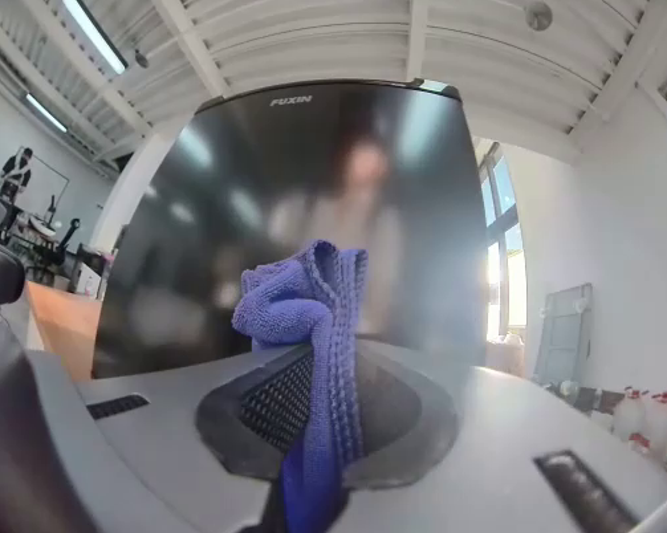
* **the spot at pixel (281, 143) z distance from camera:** 15.8cm
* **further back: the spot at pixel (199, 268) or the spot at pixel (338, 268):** the spot at pixel (199, 268)
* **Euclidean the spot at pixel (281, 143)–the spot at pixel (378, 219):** 11.2cm
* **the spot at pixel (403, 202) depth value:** 15.0cm
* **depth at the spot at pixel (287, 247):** 14.5cm
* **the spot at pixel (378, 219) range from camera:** 14.0cm
